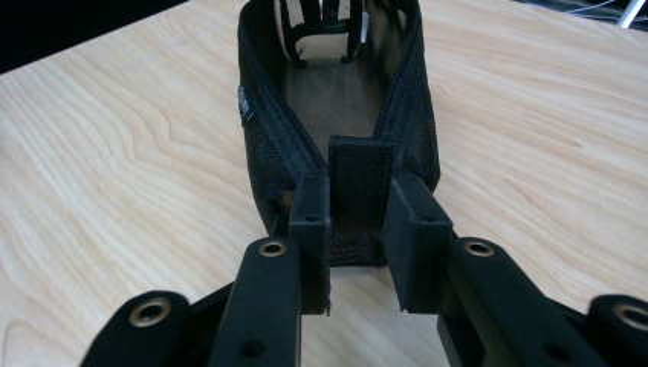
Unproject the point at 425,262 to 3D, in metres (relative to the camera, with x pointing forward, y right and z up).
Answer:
(0.077, 0.024, -0.018)

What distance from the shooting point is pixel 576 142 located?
212mm

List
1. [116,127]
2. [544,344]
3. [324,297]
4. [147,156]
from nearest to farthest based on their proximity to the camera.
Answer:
[544,344], [324,297], [147,156], [116,127]

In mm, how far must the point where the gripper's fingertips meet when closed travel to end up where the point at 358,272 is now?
60

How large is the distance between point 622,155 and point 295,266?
0.779 ft

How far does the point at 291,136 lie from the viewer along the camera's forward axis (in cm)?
10.7

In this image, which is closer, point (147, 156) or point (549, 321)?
point (549, 321)

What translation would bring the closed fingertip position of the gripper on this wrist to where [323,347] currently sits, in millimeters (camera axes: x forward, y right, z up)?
(27, -9, -61)

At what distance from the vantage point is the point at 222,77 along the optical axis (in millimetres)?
277

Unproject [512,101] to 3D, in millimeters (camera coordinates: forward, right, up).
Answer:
(242, 139, 61)

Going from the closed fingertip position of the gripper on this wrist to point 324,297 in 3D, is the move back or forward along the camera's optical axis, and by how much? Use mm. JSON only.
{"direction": "back", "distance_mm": 34}

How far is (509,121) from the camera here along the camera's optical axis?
0.228 metres

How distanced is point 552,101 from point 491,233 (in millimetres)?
136

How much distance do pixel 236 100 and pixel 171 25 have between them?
163 millimetres

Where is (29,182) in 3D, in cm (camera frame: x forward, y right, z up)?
(20.8, -18.5, 0.1)

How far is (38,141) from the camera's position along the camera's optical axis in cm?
23.4

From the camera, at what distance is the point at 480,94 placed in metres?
0.249

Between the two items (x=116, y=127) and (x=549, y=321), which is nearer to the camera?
(x=549, y=321)

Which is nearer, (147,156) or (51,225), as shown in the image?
(51,225)

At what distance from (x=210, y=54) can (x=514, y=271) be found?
30.7 centimetres

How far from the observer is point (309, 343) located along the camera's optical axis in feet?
0.462

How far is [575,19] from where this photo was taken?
32.0 cm

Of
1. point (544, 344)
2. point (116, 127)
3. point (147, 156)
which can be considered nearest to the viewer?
point (544, 344)

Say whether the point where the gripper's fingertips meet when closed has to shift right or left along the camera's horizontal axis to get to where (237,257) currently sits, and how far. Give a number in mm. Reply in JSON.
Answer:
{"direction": "left", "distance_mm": 52}

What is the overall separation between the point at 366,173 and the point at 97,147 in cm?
21.3

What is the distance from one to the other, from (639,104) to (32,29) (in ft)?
1.863

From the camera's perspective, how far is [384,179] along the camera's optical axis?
0.097 meters
